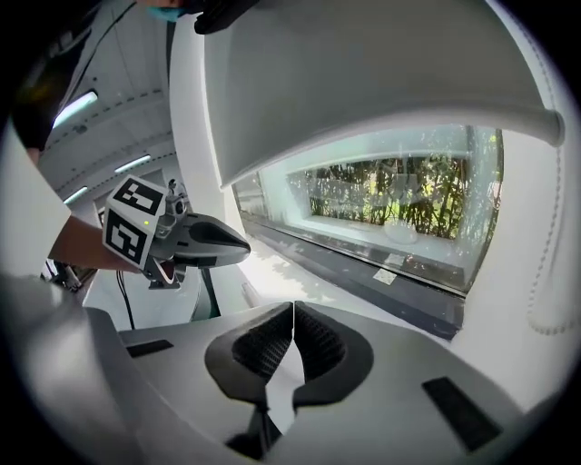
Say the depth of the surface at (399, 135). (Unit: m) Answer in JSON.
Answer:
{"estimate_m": 0.259}
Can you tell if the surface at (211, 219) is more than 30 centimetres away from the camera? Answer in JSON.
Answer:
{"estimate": false}
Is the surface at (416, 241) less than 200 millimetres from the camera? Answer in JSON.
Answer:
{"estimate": false}
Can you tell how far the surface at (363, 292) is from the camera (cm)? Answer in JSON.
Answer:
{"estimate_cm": 26.7}
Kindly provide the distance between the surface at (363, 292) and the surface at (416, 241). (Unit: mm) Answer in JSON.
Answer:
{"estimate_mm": 216}
